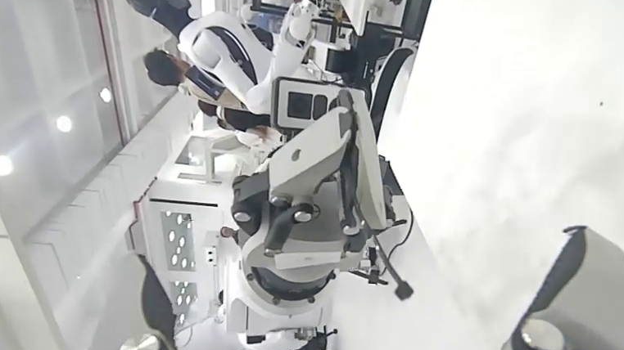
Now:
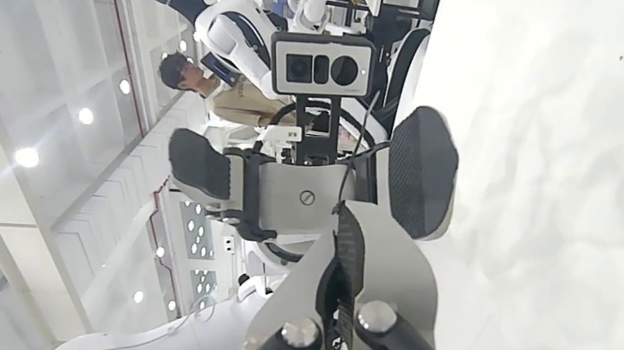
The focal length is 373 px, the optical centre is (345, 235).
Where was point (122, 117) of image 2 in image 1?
[102, 125]
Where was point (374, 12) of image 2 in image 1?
[359, 31]
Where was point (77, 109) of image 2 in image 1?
[55, 117]
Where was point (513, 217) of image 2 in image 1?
[498, 254]
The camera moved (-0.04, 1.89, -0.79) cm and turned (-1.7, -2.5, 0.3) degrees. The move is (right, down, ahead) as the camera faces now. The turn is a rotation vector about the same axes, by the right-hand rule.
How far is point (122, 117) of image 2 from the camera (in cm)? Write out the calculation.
In image 1: (102, 125)
Lens distortion: too large to triangulate
Estimated depth ≈ 516.1 cm
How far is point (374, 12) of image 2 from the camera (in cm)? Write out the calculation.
In image 1: (359, 31)
Lens distortion: small
Corrected for the turn = (359, 31) rotated by (1.7, 2.5, -0.3) degrees = (375, 16)
Shift in y = 16 - 12 = 4 px, too small to triangulate
Estimated depth ≈ 128.2 cm
